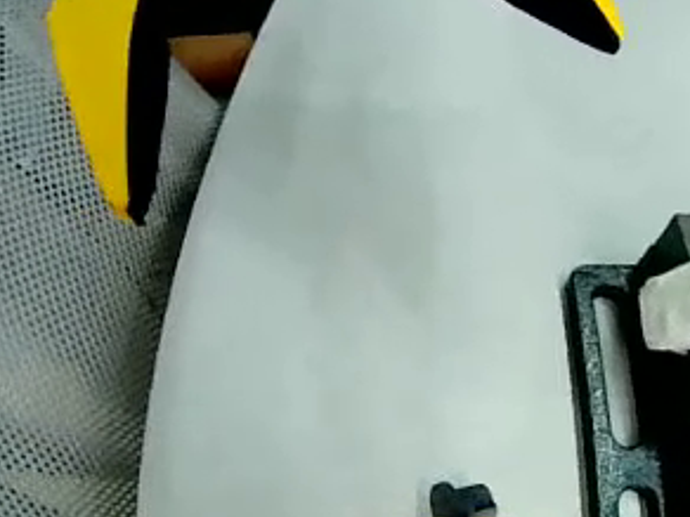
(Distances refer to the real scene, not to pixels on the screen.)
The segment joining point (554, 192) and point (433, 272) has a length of 0.066 m.
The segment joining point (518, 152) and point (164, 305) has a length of 0.178 m.
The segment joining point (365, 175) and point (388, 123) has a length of 0.035 m.
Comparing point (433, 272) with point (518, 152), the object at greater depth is point (518, 152).
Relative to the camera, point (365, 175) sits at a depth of 0.217 m.
